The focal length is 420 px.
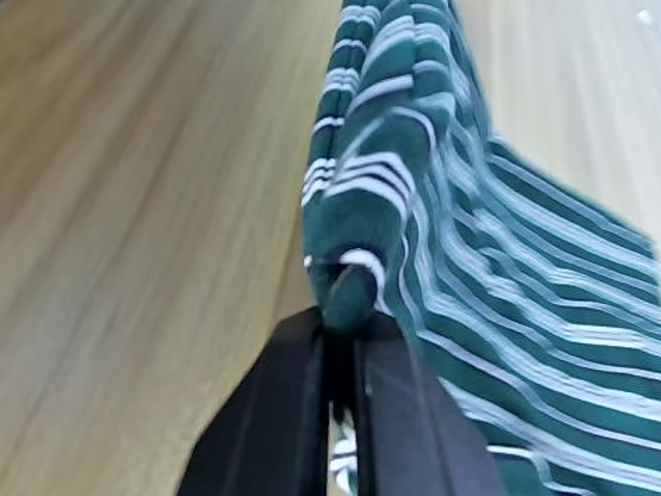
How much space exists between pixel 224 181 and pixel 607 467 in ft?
0.715

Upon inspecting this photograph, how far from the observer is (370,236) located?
0.085m

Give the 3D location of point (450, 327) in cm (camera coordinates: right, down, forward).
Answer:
(5.6, 3.8, 20.1)

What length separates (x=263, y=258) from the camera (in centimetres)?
17.1

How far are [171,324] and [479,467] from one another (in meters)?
0.110

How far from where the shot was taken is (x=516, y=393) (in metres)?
0.200

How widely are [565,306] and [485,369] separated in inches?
3.48

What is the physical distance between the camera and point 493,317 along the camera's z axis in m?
0.221

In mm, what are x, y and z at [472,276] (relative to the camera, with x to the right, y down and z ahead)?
(75, 16, 230)

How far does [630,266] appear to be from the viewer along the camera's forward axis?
306 mm

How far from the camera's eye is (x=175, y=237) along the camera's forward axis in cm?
15.3

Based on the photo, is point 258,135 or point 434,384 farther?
point 258,135

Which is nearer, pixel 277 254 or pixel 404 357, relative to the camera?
pixel 404 357

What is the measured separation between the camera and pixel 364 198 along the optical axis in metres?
0.089

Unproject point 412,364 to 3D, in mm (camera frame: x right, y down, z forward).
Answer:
(13, 19, 69)

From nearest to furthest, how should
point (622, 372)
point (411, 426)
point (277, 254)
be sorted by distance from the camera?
point (411, 426) → point (277, 254) → point (622, 372)

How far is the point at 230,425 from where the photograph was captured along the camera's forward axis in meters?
0.060

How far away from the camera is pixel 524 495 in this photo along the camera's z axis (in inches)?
6.80

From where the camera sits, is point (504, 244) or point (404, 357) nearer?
point (404, 357)

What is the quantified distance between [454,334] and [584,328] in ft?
0.326

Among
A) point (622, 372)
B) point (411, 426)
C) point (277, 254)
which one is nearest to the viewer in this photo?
point (411, 426)

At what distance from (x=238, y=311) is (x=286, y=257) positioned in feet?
0.109

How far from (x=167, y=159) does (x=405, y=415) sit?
14.2cm
